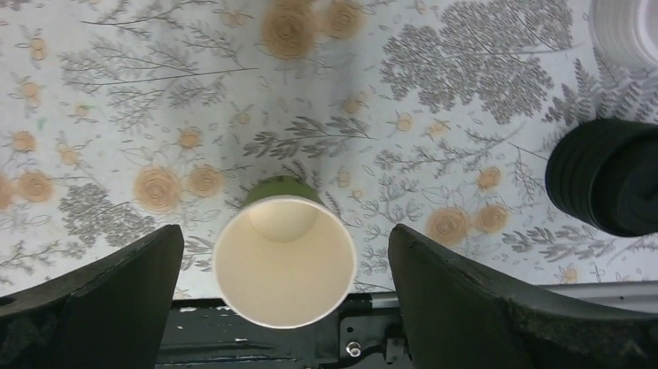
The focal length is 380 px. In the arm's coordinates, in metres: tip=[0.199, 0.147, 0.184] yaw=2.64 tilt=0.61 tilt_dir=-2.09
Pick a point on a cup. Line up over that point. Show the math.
Cup: at (283, 266)
Going straight down, the gripper lands at: (284, 152)
Error right in the picture ≈ -0.002 m
Error up in the picture ≈ -0.084 m
Picture right, in the arm's axes = (cos(yaw), sin(yaw)) = (cos(2.64), sin(2.64)) = (-0.877, 0.481)
Picture up, in the arm's axes = (-sin(yaw), cos(yaw)) = (-0.481, -0.877)
Move = error right * picture right + error up * picture up = -0.002 * (-0.877, 0.481) + (-0.084) * (-0.481, -0.877) = (0.042, 0.073) m
Goal = tip + move = (0.199, 0.147) + (0.042, 0.073) = (0.241, 0.220) m
Length of the move = sqrt(0.042^2 + 0.073^2) = 0.084 m
Lined up to begin with (within 0.02 m)? 0.084 >= 0.02, so no
